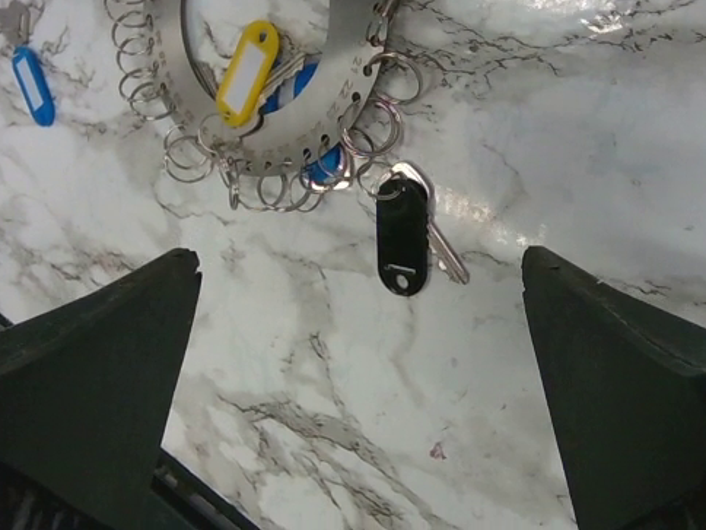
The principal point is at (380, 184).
With the camera at the origin and axes x right, y up, z forward, what are the coordinates of the yellow key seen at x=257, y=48 in cm?
(-5.2, 5.7, 24.2)

